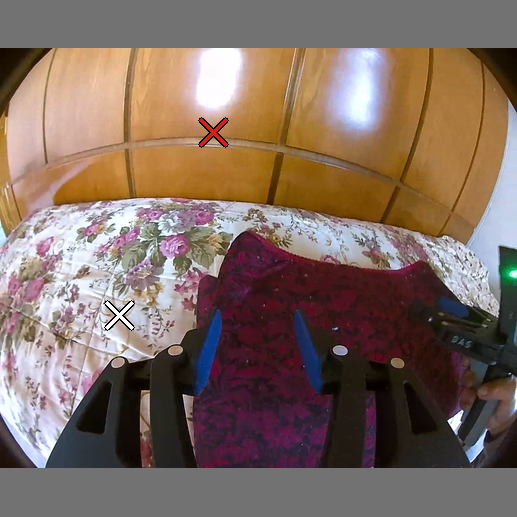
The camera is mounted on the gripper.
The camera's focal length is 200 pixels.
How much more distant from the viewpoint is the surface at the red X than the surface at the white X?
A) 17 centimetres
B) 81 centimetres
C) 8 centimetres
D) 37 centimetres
A
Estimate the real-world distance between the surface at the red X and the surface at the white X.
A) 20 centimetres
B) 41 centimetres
B
